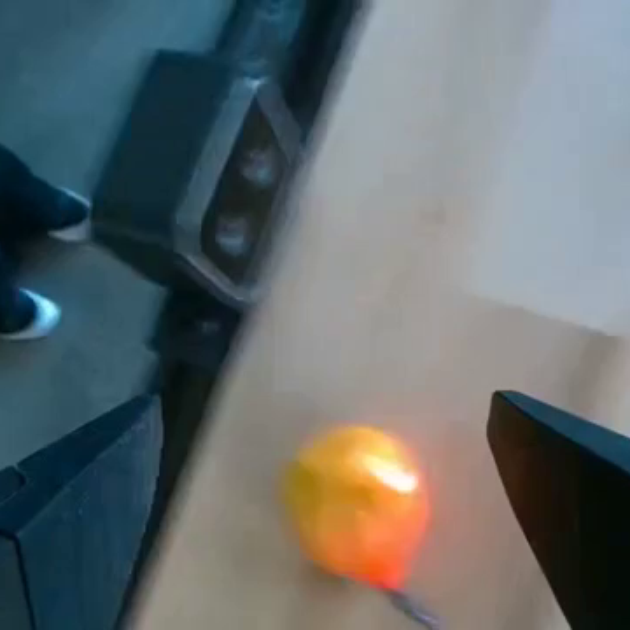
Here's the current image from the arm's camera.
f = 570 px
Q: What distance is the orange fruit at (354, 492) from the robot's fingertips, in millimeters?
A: around 19mm
